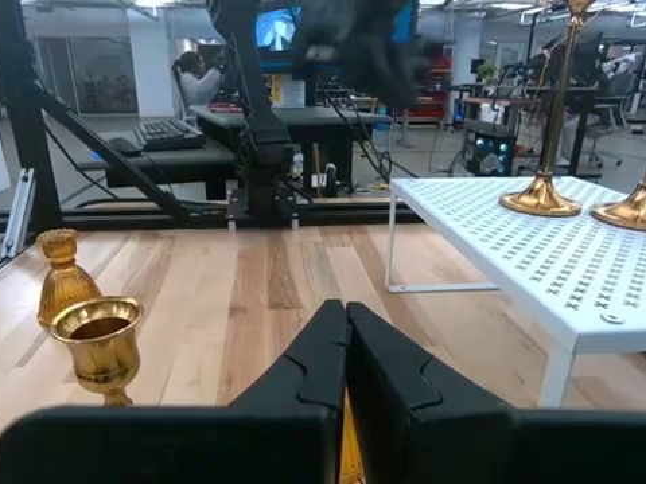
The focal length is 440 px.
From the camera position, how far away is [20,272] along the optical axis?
55.2cm

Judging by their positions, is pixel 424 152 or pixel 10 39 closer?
pixel 10 39

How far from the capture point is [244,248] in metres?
0.653

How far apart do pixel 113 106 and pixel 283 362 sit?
433.1cm

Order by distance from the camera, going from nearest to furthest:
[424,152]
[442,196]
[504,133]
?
[442,196]
[504,133]
[424,152]

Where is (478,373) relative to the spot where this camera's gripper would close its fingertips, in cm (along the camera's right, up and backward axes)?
(12.9, -9.5, -27.6)

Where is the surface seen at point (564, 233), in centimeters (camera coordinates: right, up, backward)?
(17.7, 0.6, -32.7)

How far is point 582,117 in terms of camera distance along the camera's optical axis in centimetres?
366.3

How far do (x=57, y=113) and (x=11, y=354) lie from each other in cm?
41.5

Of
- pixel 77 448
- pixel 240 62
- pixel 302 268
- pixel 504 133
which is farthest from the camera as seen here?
pixel 504 133

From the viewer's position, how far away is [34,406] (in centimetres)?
32.7

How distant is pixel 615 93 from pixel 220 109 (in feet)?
13.903

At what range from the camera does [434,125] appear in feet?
13.403

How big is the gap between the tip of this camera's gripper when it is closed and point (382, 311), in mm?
384

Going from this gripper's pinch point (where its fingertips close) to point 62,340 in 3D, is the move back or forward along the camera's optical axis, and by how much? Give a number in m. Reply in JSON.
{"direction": "forward", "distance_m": 0.041}

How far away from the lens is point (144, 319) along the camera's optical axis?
1.491 feet

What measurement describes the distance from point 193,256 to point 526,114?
148.90 inches

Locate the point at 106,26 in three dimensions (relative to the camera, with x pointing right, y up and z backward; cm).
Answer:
(-183.9, 183.8, -364.2)

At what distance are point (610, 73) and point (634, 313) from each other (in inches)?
187.85

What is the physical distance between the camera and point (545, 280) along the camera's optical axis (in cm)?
24.9

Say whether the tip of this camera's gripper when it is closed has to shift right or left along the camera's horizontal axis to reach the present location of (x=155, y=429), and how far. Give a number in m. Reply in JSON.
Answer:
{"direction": "left", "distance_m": 0.020}

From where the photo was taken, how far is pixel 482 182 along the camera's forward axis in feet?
1.592

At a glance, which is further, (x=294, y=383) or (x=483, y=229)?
(x=483, y=229)

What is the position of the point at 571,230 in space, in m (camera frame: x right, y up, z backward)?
(0.186, 0.009, -0.334)

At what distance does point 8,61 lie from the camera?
1.997 feet

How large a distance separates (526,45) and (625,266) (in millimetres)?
4363

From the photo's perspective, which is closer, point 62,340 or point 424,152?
point 62,340
